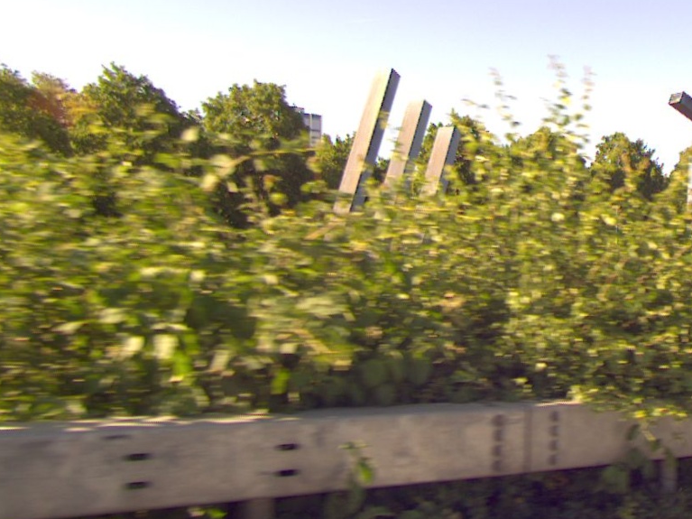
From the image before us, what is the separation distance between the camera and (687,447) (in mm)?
2598

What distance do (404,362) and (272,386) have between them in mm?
416

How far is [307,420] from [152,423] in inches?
14.3

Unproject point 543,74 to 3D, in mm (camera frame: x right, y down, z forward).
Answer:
(622, -563, 2764)

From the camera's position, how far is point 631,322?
106 inches

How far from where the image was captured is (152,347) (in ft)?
8.26

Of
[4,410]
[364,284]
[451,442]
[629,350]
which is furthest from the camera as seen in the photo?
[364,284]

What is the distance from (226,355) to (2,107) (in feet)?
226

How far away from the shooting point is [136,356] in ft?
8.05

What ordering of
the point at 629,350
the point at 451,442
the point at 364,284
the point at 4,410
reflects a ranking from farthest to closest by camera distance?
the point at 364,284 > the point at 629,350 > the point at 451,442 > the point at 4,410

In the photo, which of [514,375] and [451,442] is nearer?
[451,442]

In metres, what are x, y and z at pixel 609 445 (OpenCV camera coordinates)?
(0.76, 0.52, 2.46)

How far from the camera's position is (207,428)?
2205 mm

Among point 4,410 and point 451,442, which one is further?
point 451,442

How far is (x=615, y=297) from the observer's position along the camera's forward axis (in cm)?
259

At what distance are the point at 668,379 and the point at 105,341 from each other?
60.7 inches

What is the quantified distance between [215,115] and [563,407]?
82.9 m

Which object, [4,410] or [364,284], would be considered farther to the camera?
[364,284]

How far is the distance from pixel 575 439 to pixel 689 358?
16.2 inches

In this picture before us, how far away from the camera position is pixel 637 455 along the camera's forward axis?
2.48 m

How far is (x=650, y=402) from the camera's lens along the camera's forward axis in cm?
252

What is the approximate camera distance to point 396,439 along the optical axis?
227 centimetres

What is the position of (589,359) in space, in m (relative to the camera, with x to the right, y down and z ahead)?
(0.71, 0.28, 2.50)
